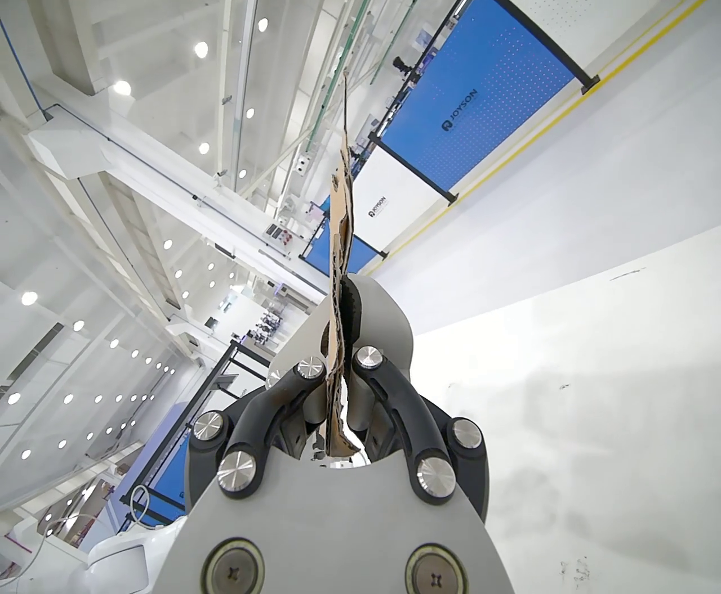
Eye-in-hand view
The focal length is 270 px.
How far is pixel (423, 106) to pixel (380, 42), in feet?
About 9.7ft
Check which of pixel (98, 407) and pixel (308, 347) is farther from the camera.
Pixel (98, 407)
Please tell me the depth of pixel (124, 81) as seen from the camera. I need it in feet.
About 9.3ft
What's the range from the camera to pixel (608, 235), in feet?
About 3.3ft
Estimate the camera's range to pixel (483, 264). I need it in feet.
About 5.7ft
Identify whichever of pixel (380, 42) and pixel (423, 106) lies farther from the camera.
Pixel (380, 42)
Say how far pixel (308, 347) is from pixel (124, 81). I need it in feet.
About 14.2ft
